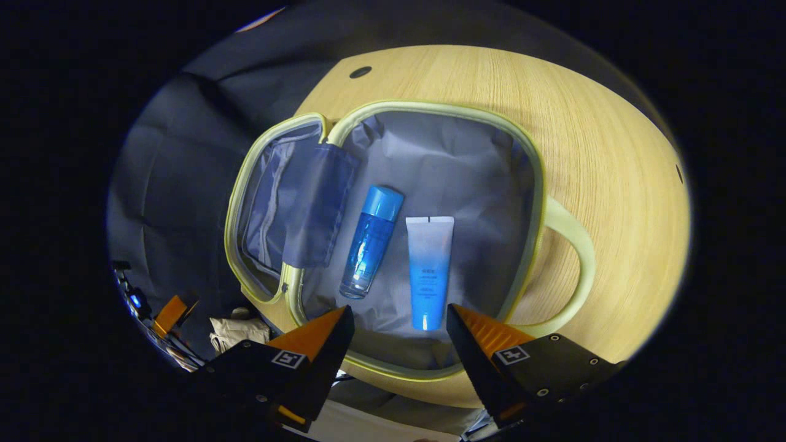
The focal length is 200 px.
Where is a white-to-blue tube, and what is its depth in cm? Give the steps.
Position in the image: (429, 270)
Edges: (409, 274), (448, 273)
Size in pixels = sqrt((448 - 409)^2 + (274 - 273)^2) = 39 px
Actual size: about 4.0 cm
Distance from the camera = focal length * actual size / size in pixels = 200 * 4.0 / 39 = 20.5 cm
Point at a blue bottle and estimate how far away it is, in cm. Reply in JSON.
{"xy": [370, 242], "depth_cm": 21.5}
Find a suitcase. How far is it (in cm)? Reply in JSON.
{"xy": [442, 154], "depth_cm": 21.4}
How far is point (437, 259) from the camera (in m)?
0.19
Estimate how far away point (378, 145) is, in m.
0.25
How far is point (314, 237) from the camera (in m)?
0.22
